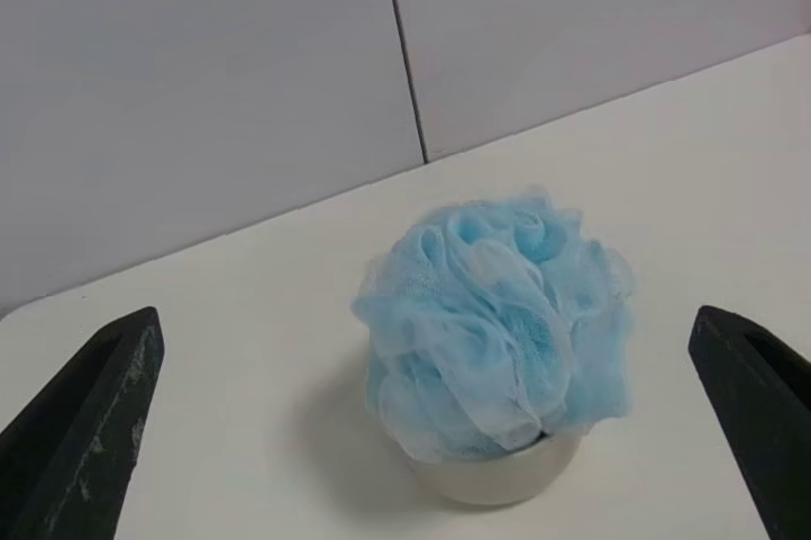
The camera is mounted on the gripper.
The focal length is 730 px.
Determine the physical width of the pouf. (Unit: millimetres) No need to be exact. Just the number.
118
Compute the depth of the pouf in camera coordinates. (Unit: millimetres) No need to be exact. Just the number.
306
